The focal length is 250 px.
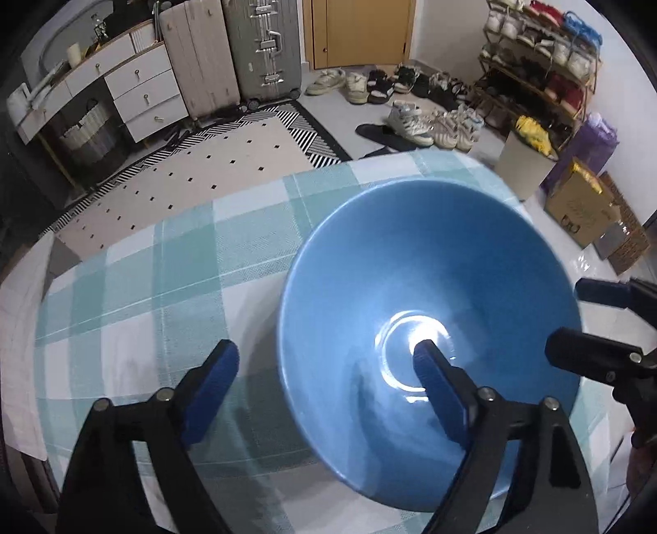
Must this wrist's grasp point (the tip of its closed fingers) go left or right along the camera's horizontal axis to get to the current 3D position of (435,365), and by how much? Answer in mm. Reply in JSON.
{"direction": "right", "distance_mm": 44}

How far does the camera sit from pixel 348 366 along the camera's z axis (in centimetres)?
13.6

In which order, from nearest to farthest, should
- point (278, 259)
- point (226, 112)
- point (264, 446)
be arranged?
point (264, 446)
point (278, 259)
point (226, 112)

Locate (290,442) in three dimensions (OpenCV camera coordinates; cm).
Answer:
(-2.5, 11.5, 14.2)

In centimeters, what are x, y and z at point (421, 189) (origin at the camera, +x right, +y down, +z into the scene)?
(5.3, -4.7, 12.9)

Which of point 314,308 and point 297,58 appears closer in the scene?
point 314,308

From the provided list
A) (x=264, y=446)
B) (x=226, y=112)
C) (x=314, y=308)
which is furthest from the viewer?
(x=226, y=112)

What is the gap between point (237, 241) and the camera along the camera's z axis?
0.214 m

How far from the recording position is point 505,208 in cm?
12.2

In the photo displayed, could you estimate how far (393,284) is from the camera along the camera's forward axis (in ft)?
0.537

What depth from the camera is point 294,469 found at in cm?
13.3

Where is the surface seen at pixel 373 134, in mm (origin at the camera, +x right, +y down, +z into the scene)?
(202, -593, 959)

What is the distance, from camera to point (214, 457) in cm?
13.3

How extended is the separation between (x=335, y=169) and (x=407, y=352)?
0.641ft

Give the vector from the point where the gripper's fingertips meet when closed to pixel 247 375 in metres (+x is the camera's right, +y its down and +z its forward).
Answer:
(-0.056, 0.039, 0.033)

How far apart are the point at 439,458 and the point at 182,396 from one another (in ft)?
0.410

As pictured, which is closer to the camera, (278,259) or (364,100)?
(278,259)

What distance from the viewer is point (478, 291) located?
0.158 meters

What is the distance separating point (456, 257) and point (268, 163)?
0.903m

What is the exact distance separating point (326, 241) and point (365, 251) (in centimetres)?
3.2

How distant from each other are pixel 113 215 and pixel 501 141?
2055 mm

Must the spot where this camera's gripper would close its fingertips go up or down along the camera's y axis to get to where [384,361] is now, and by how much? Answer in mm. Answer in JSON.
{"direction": "down", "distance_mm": 24}

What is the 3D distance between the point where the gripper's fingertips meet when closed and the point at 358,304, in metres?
0.031

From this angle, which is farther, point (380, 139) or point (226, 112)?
point (226, 112)

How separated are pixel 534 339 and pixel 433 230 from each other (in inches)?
3.95

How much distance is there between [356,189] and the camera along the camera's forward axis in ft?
0.790

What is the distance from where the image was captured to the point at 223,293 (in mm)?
192
